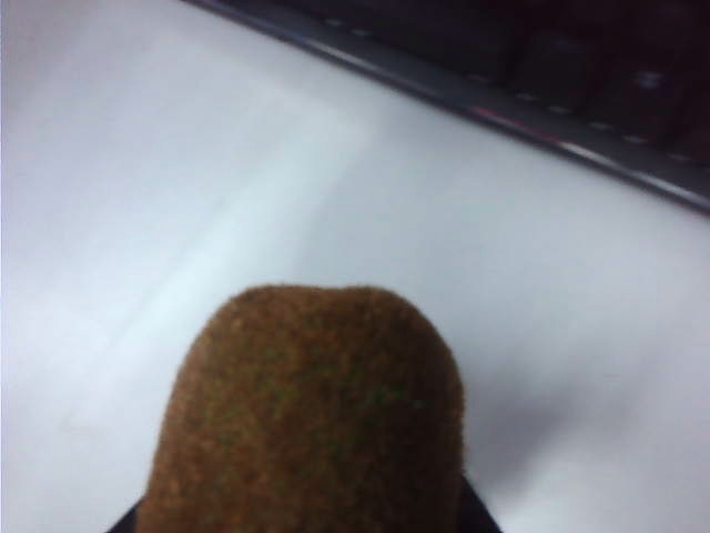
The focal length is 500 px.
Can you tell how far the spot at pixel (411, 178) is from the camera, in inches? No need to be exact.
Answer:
7 in
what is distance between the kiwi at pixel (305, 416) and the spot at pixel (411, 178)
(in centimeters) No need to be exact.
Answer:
13 cm
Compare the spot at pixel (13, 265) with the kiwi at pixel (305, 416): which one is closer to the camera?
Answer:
the kiwi at pixel (305, 416)
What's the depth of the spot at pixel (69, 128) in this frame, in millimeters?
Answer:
215 mm
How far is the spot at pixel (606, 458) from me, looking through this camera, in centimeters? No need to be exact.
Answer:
16 cm
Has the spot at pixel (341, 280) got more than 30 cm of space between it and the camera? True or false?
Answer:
false
